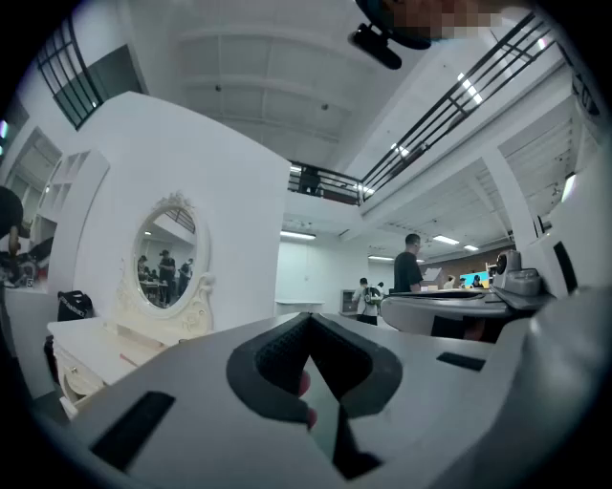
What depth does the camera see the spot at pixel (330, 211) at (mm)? 2840mm
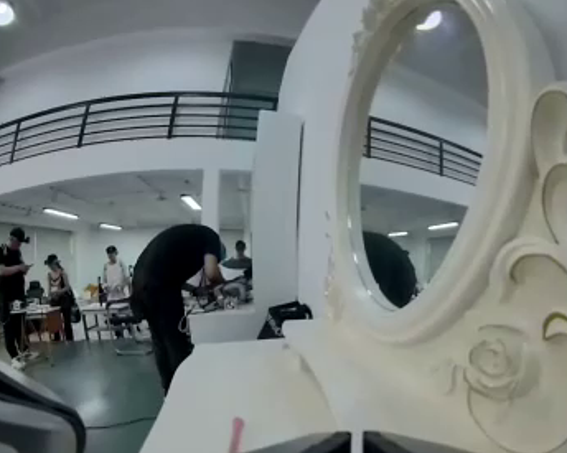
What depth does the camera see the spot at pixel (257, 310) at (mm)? 1337mm
